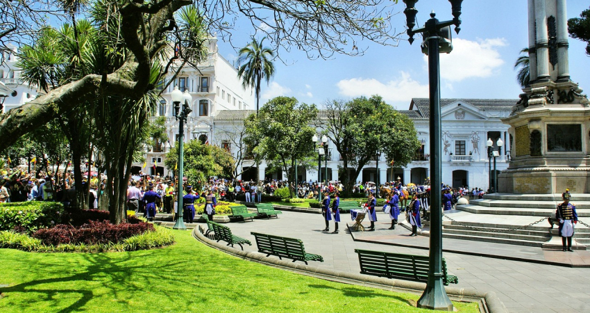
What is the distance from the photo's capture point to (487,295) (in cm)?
588

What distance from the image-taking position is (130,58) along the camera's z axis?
27.9ft

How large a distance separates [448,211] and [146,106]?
37.5ft

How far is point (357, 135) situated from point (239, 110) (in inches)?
817

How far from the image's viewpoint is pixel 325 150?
85.6 feet

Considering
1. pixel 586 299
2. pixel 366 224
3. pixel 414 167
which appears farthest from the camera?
pixel 414 167

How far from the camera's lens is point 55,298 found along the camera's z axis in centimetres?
556

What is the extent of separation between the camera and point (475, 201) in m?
15.2

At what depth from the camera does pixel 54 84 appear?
14594mm

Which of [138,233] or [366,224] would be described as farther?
[366,224]

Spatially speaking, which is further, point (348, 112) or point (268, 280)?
point (348, 112)

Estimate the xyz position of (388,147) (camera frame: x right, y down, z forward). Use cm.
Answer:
(724, -73, 3212)

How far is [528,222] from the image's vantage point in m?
11.9

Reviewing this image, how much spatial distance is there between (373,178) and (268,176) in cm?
1239

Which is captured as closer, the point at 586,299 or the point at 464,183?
the point at 586,299

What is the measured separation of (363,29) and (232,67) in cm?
4955

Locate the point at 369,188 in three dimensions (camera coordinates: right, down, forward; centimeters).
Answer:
(586, 254, 3253)

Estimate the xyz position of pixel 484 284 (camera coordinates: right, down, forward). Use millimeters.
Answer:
(3319, 2235, 7266)

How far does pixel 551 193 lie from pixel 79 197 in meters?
15.3

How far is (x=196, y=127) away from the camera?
4688 centimetres

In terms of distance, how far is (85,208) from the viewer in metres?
14.3

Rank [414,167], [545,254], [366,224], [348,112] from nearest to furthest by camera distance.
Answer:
[545,254], [366,224], [348,112], [414,167]

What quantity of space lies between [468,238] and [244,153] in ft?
96.5
